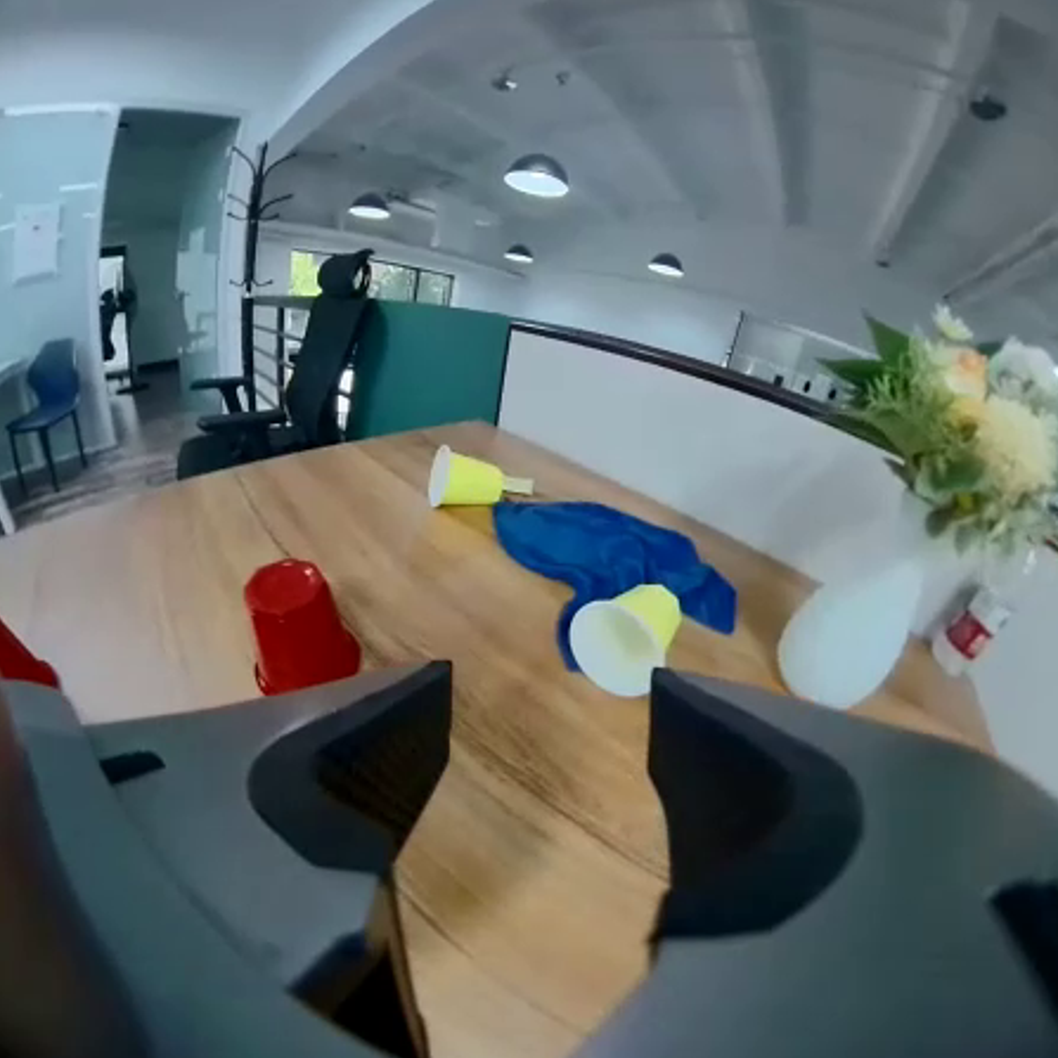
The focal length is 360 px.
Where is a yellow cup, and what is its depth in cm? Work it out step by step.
Pixel: (621, 640)
Edges: (580, 611), (667, 654)
Span in the image = sqrt((667 - 580)**2 + (654 - 611)**2) = 97 px
Actual span ~ 6.7 cm
Depth = focal length * actual span / span in the image = 360 * 6.7 / 97 = 24.9 cm
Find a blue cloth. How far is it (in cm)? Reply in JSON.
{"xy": [600, 550], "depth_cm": 37.4}
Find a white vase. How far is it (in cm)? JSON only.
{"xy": [841, 642], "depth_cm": 23.7}
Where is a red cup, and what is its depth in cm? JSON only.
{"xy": [304, 647], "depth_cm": 17.0}
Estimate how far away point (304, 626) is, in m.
0.168
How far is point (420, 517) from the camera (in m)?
0.394
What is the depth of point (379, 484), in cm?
43.8
